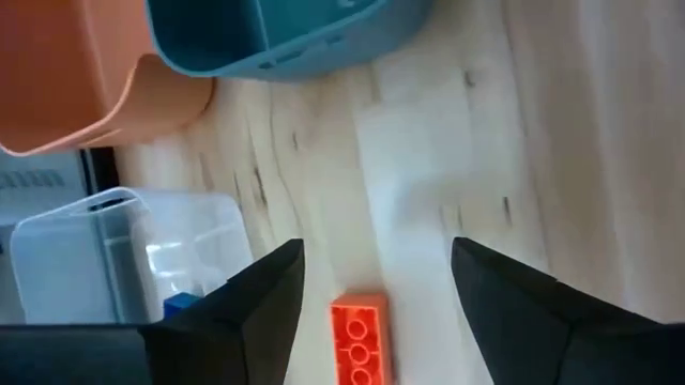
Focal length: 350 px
Wrist-cam up/down from the gripper axis toward the teal bin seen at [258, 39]:
Up
the teal bin z distance from camera:
23.7 cm
lateral correction for the teal bin:
Left by 7.1 cm
